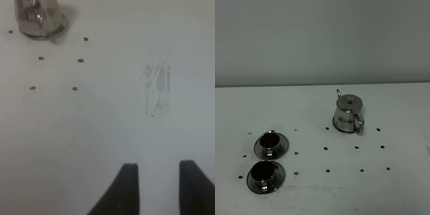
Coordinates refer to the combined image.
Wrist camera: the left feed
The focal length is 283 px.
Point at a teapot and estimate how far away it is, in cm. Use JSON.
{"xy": [36, 15], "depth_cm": 49.9}
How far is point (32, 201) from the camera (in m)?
0.088
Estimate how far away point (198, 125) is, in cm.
44.5
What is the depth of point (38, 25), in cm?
51.5
